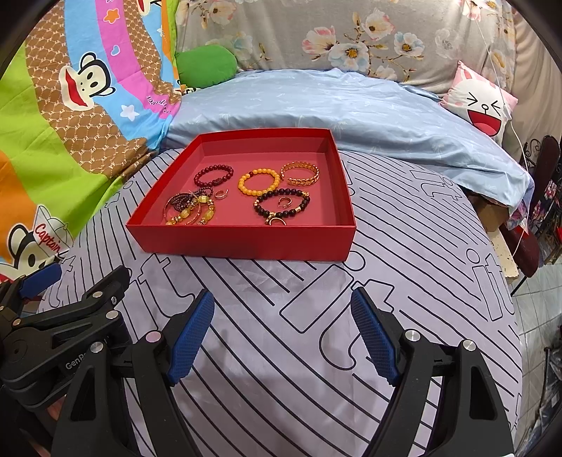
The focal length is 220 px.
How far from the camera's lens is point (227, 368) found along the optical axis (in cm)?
15.2

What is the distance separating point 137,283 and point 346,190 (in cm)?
25.4

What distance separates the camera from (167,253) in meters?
0.233

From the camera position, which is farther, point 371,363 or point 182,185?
point 182,185

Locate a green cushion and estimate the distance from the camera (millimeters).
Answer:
(206, 65), 778 millimeters

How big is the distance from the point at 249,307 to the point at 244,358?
0.047 m

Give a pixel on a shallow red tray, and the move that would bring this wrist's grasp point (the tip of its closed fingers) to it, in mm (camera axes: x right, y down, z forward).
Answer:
(242, 242), offset (-38, -31, 72)

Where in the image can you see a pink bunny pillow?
(481, 105)

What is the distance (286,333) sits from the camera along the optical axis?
0.172 meters

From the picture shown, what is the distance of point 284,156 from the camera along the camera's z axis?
1.196 feet

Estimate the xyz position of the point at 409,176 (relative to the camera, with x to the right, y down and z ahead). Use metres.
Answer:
(0.220, -0.103, 0.321)

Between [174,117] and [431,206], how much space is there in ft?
2.128

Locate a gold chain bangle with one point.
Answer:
[300,172]

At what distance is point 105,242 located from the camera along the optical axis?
24.9 cm

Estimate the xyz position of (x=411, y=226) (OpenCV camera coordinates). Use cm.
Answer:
(16.6, -1.3, 24.4)

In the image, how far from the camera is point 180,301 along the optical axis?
0.633ft

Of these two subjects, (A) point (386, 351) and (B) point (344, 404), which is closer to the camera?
(A) point (386, 351)

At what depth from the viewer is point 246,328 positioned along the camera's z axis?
17.6 cm

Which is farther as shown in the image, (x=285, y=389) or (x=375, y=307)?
(x=285, y=389)

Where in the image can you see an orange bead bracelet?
[259, 181]

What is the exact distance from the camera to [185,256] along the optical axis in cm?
22.9

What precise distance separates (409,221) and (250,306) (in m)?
0.220

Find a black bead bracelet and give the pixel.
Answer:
[281, 204]
